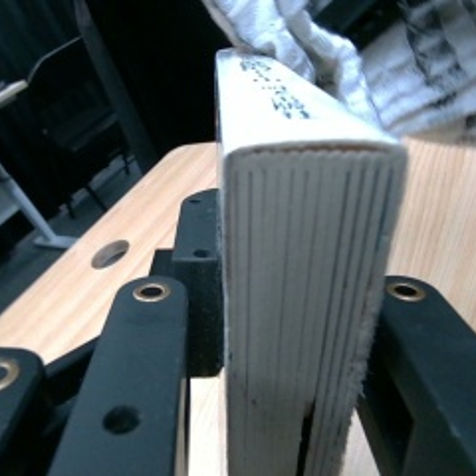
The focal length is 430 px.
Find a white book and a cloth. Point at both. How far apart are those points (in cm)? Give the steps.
White book: at (312, 163), depth ≈ 5.2 cm
Cloth: at (441, 82), depth ≈ 17.0 cm
Offset across the image ≈ 9.2 cm
Depth offset = 17.0 - 5.2 = 11.8 cm
Straight-line distance = sqrt(offset across the image^2 + depth offset^2) = sqrt(9.2^2 + 11.8^2) = 15.0 cm
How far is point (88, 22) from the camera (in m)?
1.36
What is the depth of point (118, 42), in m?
1.39
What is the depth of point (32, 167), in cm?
216.5
